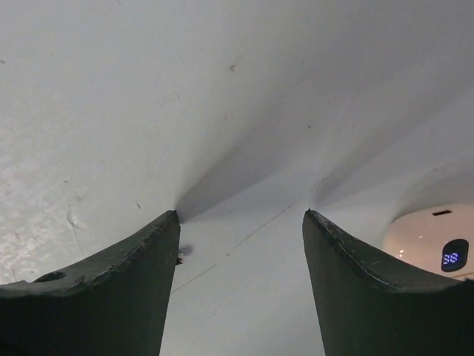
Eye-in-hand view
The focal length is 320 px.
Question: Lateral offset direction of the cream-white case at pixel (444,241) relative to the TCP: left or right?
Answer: right

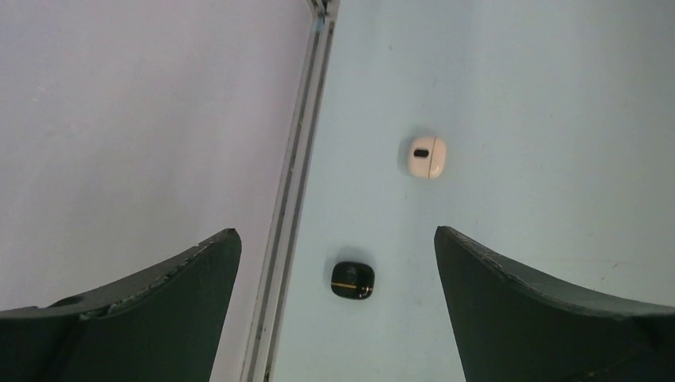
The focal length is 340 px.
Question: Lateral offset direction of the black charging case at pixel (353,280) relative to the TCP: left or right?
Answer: right

